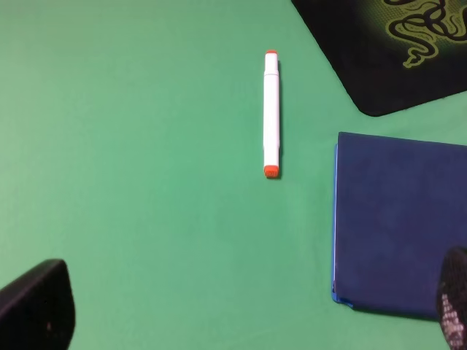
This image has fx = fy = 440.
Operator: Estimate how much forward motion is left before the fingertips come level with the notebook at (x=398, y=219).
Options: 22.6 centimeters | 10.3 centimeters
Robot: 22.6 centimeters
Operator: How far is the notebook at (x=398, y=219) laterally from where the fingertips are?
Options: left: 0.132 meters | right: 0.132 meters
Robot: right: 0.132 meters
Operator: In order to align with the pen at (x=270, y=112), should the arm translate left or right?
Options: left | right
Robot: right
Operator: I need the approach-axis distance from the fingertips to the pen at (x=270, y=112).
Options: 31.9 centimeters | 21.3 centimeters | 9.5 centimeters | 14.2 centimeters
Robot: 31.9 centimeters
